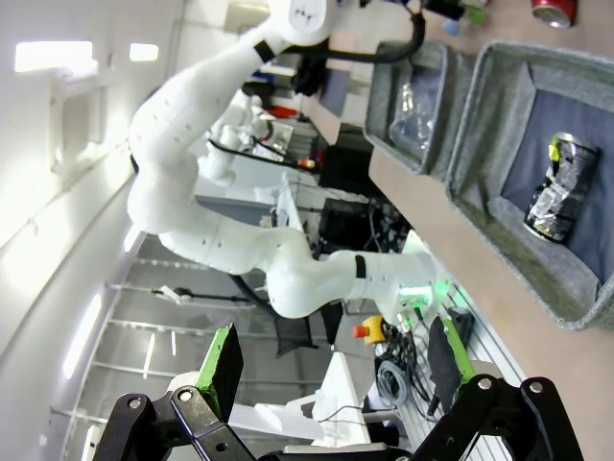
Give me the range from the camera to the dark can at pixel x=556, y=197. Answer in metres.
Looks like 0.287 metres.
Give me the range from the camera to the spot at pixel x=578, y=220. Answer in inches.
11.5 inches, roughly.
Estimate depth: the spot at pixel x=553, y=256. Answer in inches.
12.7 inches or so.
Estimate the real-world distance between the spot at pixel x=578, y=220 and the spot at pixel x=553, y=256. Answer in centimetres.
Approximately 5.2 centimetres.
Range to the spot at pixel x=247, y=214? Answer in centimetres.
468.1 centimetres or so.
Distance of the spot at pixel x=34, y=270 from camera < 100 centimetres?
no
